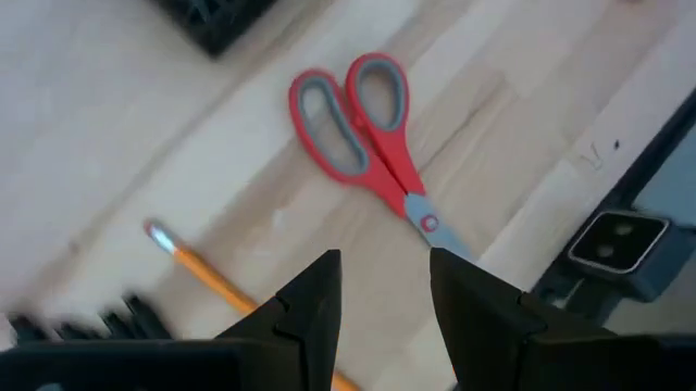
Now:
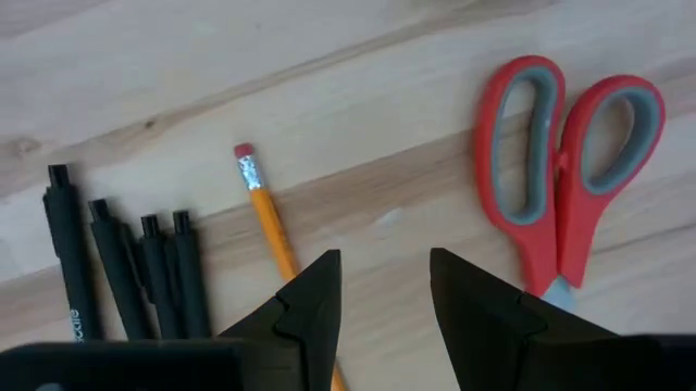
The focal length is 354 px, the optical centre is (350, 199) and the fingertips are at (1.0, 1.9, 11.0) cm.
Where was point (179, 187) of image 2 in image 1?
[120, 280]
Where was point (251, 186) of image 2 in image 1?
[171, 250]
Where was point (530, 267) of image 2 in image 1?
[386, 199]
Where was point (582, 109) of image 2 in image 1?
[349, 86]
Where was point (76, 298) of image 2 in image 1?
out of view
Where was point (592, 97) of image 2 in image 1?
[350, 76]
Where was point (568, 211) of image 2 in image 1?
[383, 150]
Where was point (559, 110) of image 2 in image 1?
[338, 94]
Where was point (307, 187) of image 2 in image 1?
[209, 229]
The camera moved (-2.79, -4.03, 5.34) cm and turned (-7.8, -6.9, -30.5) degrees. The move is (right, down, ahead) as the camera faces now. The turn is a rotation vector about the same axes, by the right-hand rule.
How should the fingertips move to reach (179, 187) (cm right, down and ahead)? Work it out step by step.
Match in image 1: (120, 280)
Lens distortion: small
Corrected for the turn = (120, 280) rotated by (7.8, 6.9, 30.5) degrees = (178, 121)
Shift in y = 121 − 187 = -66 px
Pixels from centre = 121 − 199 = -78 px
Depth = (focal length × move down − pixels from centre × move ahead) ÷ shift = (354 × (-4.03) − (-78) × 5.34) ÷ (-66) = (-1426.62 − (-416.52)) ÷ (-66) = -1010.1 ÷ (-66) = 15.3 cm
Right of the camera = (x − centre x) × depth ÷ focal length = (179 − 350) × 15.3 ÷ 354 = -7.4 cm
Down from the camera = (y − centre y) × depth ÷ focal length = (187 − 199) × 15.3 ÷ 354 = -0.5 cm
Offset = (right, down, depth) − fingertips = (-7.4, -0.5, 15.3) − (1.0, 1.9, 11.0) = (-8.4, -2.4, 4.3) cm
Between the fingers? no
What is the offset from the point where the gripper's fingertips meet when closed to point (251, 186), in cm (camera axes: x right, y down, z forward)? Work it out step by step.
Match in image 1: (171, 250)
Lens distortion: small
Corrected for the turn = (171, 250) rotated by (7.8, 6.9, 30.5) degrees = (230, 120)
Shift in y = 120 − 186 = -66 px
Pixels from centre = 120 − 199 = -79 px
Depth = (focal length × move down − pixels from centre × move ahead) ÷ shift = (354 × (-4.03) − (-79) × 5.34) ÷ (-66) = (-1426.62 − (-421.86)) ÷ (-66) = -1004.76 ÷ (-66) = 15.2 cm
Right of the camera = (x − centre x) × depth ÷ focal length = (251 − 350) × 15.2 ÷ 354 = -4.3 cm
Down from the camera = (y − centre y) × depth ÷ focal length = (186 − 199) × 15.2 ÷ 354 = -0.6 cm
Offset = (right, down, depth) − fingertips = (-4.3, -0.6, 15.2) − (1.0, 1.9, 11.0) = (-5.3, -2.5, 4.2) cm
Between the fingers? no
